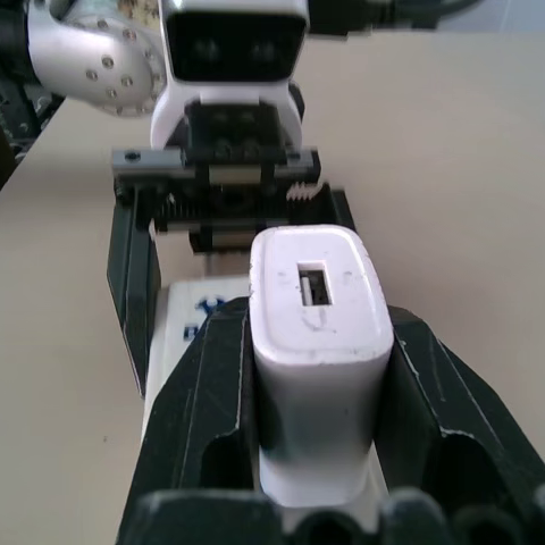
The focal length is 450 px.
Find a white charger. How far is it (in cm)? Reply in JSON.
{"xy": [320, 328], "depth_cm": 7.2}
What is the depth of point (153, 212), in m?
0.17
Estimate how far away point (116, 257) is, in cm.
15.6
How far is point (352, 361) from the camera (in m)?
0.07
